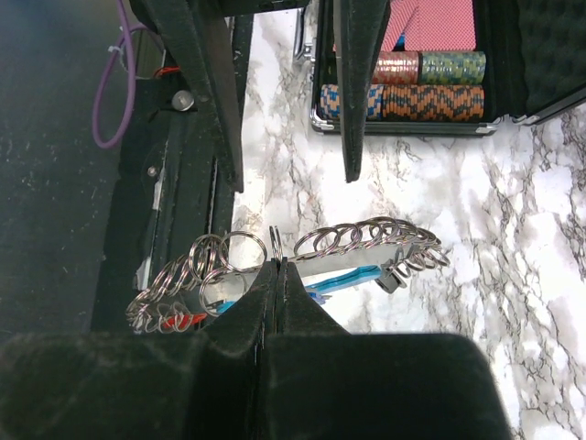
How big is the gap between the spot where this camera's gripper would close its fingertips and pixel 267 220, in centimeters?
27.0

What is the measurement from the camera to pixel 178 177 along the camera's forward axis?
1.455ft

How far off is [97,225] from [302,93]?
30.2cm

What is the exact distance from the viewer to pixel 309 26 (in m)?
0.47

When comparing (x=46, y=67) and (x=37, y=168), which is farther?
(x=46, y=67)

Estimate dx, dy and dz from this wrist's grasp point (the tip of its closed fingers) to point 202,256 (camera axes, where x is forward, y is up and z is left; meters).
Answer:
(0.010, 0.005, 0.035)

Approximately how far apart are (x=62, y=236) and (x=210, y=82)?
420 mm

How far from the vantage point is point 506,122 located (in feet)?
1.36

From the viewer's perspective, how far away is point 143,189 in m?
0.44

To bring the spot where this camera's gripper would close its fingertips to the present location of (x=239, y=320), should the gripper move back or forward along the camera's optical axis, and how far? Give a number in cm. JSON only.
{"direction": "back", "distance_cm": 6.1}

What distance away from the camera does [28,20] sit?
1.753 ft

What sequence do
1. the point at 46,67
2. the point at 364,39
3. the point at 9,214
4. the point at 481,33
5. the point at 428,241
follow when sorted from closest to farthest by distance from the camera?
the point at 364,39 < the point at 428,241 < the point at 481,33 < the point at 9,214 < the point at 46,67

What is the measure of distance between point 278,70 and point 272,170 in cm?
14.0

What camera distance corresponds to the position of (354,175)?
13.7cm

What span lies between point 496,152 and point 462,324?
7.80 inches

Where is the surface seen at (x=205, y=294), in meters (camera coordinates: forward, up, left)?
(0.161, -0.033, 0.040)

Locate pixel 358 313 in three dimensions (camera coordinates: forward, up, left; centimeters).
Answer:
(38.1, -9.6, -6.7)

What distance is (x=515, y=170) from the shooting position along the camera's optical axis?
1.313 ft

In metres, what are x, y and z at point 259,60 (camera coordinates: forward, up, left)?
(0.474, 0.213, 0.048)

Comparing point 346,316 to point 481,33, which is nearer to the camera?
point 346,316

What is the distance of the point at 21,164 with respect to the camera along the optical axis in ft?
1.55

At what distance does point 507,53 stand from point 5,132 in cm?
64.1

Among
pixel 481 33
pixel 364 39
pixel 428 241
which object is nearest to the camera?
pixel 364 39

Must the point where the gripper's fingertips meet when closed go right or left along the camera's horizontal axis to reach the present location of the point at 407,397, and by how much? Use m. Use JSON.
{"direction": "right", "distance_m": 0.016}

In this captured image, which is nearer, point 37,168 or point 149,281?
point 149,281

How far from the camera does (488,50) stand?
1.296 feet

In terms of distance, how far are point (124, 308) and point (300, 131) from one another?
0.961ft
